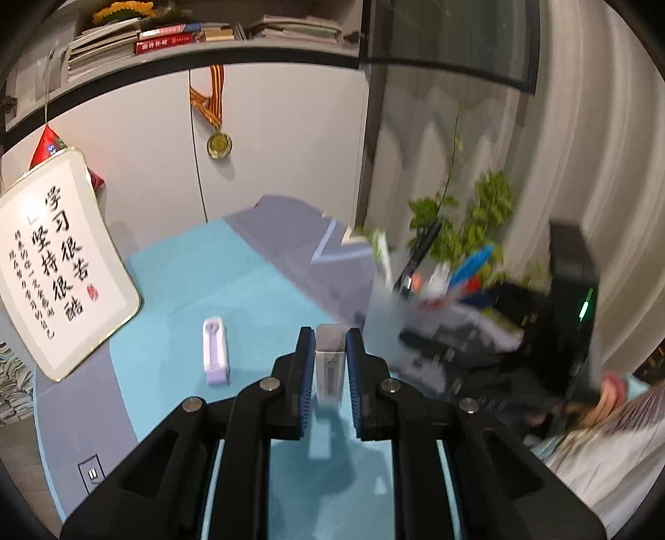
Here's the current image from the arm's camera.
How far do you reckon the surface at (455, 235) is from the surface at (311, 149) (meters)? -> About 0.466 m apart.
How distant is the surface at (380, 143) from the surface at (309, 209) (meters)? -> Around 0.518 m, point to point.
Relative to the camera, is the surface at (380, 143) farther off than the surface at (455, 235)? -> Yes.
Is the separation between the surface at (529, 302) and the camera under 0.3 m? -> Yes.
Is the surface at (136, 347) nearer the camera than the surface at (415, 394), or is it the reverse? -> the surface at (415, 394)
What's the range from the camera to the surface at (309, 209) (meters)? -> That's 0.478 m.
How far does the surface at (311, 149) lie from the point of view of this shot (meters)? -> 0.671 m, roughly.
